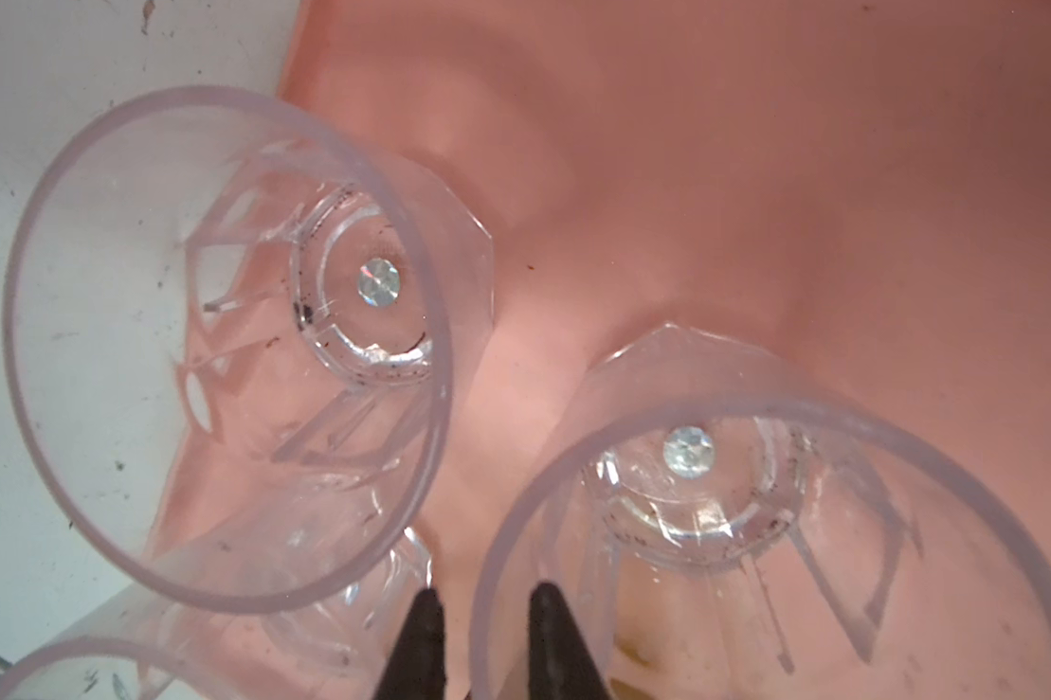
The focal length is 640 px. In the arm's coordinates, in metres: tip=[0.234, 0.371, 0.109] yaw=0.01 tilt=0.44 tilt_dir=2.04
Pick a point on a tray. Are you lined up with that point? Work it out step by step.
Tray: at (781, 116)
Spot straight below the gripper: (552, 420)
Gap right in the image ≈ 0.060 m
Gap up in the image ≈ 0.081 m
Image right, in the arm's axes = (cos(yaw), sin(yaw)) = (cos(0.01), sin(0.01)) = (1.000, 0.010)
Image up, in the arm's axes = (-sin(yaw), cos(yaw)) = (-0.010, 1.000)
Move = gap right · image right + gap up · image up = 0.060 · (1.000, 0.010) + 0.081 · (-0.010, 1.000) = (0.059, 0.082) m
Target = tip + move = (0.234, 0.371) + (0.059, 0.082) = (0.293, 0.453) m
Distance to move = √(0.059² + 0.082²) = 0.101 m
Lined up (within 0.02 m)? 0.101 ≥ 0.02, so no
